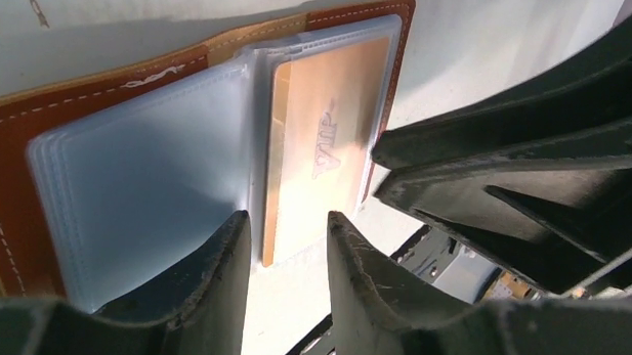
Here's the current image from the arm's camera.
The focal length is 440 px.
Tell me how far the end effector's fingertips are from the tan card at pixel x=327, y=83. A rough figure will do.
Approximately 5 centimetres.

